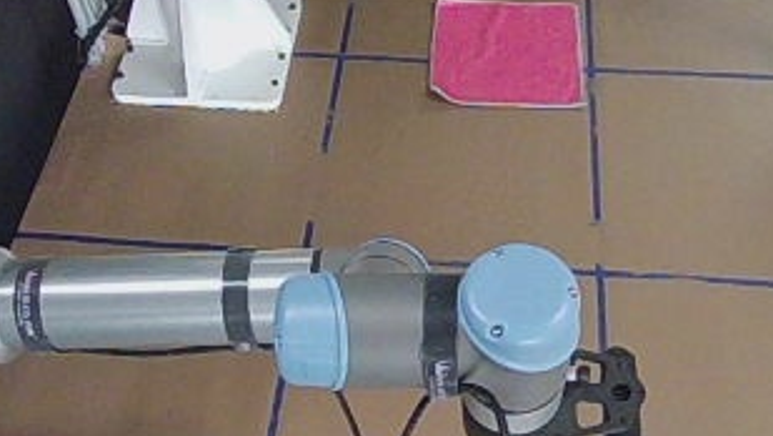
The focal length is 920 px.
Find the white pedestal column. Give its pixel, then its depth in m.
(198, 31), 1.362 m
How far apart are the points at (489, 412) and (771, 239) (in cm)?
77.2
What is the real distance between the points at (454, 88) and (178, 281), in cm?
81.4
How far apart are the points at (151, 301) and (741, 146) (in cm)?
97.0
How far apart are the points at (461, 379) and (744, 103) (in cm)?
101.2
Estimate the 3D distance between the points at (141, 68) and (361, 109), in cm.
35.3
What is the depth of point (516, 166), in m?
1.344
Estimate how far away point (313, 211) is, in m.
1.298
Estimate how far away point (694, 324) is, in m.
1.190
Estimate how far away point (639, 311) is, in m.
1.201
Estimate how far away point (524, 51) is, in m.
1.480
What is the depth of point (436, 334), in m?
0.574
